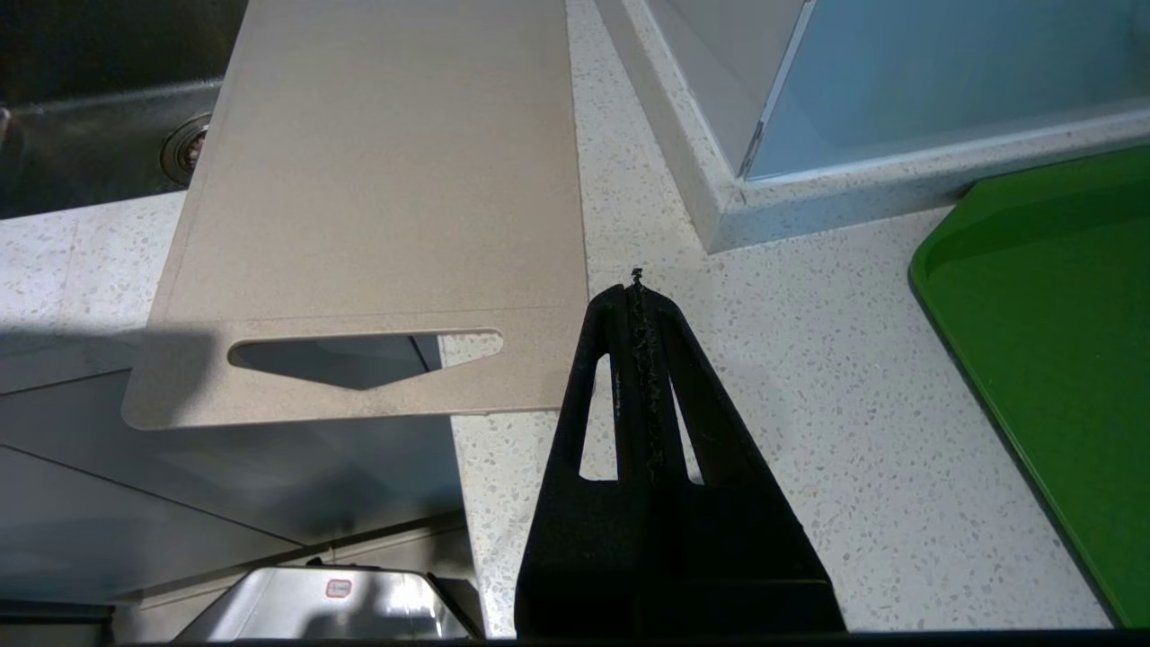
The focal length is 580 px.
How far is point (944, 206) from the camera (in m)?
0.385
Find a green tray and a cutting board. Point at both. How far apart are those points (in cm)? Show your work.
Green tray: at (1059, 342), depth ≈ 34.1 cm
Cutting board: at (387, 179), depth ≈ 38.1 cm
Offset across the image ≈ 42.7 cm
Depth offset = 38.1 - 34.1 = 4.0 cm
Total distance = √(offset across the image² + depth offset²) = √(42.7² + 4.0²) = 42.9 cm
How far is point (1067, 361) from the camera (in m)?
0.335
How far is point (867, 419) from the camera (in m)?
0.314
